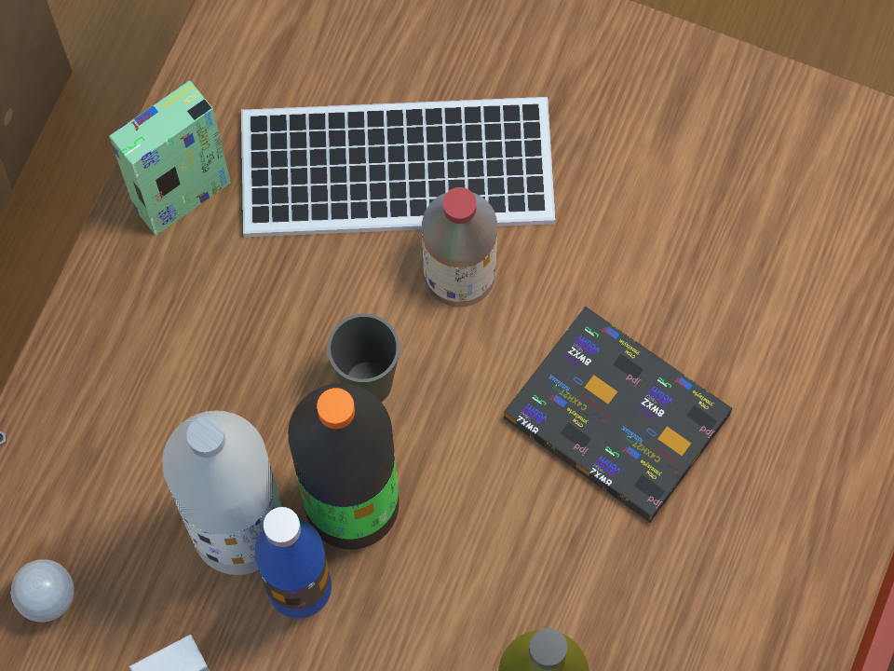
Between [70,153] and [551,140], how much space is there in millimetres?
1071

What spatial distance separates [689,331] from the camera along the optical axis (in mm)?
2307

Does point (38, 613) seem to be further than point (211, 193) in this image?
No

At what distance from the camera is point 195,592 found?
2.229 metres

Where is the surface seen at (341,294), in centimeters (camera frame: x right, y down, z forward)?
(-10.1, -4.0, 232.2)

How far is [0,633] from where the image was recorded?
7.276ft

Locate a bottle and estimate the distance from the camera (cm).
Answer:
(459, 247), 218.7 cm

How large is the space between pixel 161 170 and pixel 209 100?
0.183m

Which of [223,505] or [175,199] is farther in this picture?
[175,199]

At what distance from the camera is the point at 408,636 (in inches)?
87.18

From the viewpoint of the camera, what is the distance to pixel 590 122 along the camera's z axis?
93.60 inches

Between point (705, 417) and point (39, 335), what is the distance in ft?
2.091

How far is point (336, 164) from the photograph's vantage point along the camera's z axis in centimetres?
234.9

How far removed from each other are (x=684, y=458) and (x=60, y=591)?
0.584 meters

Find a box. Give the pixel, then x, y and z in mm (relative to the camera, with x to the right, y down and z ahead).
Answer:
[171, 157], at (-252, -163, 2218)

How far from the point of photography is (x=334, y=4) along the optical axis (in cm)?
242.0

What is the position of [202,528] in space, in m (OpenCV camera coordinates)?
(-0.210, 0.166, 2.081)

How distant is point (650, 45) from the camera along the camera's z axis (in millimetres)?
2404

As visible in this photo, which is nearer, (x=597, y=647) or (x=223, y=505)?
(x=223, y=505)
